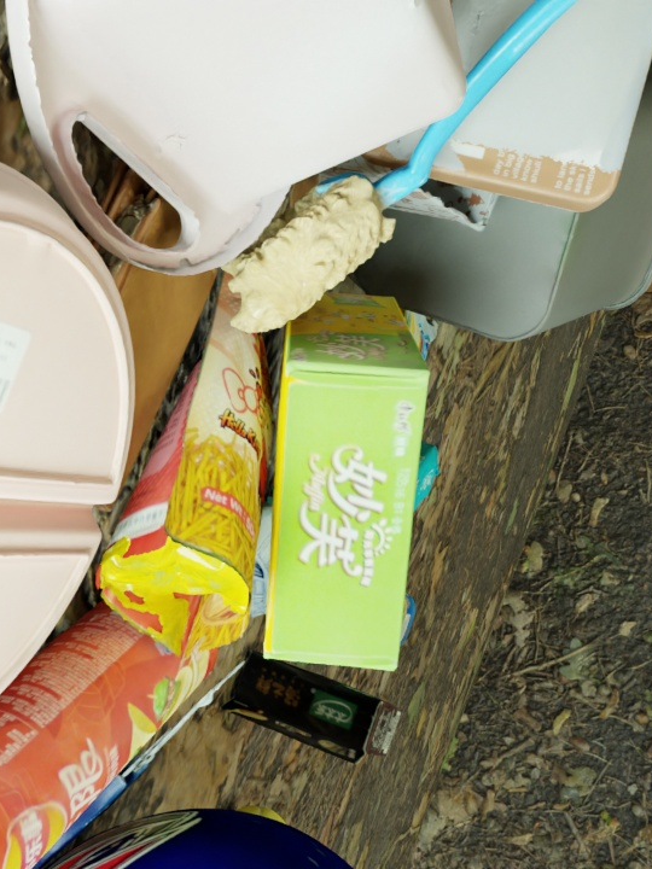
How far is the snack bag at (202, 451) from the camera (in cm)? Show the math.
Endpoints: (262, 341), (135, 628)
True size ~ 16.1 cm
Size in the image = sqrt((262 - 135)**2 + (628 - 341)**2) = 314 px
Focal length ~ 1110 px
Distance from the camera = focal length * true size / size in the image = 1110 * 16.1 / 314 = 56.9 cm
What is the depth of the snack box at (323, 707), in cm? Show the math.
Endpoints: (234, 678), (391, 742)
True size ~ 13.4 cm
Size in the image = sqrt((391 - 234)**2 + (742 - 678)**2) = 170 px
Distance from the camera = focal length * true size / size in the image = 1110 * 13.4 / 170 = 87.5 cm
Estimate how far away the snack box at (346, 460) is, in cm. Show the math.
Endpoints: (360, 294), (325, 664)
True size ~ 20.9 cm
Size in the image = sqrt((360 - 325)**2 + (664 - 294)**2) = 372 px
Distance from the camera = focal length * true size / size in the image = 1110 * 20.9 / 372 = 62.4 cm
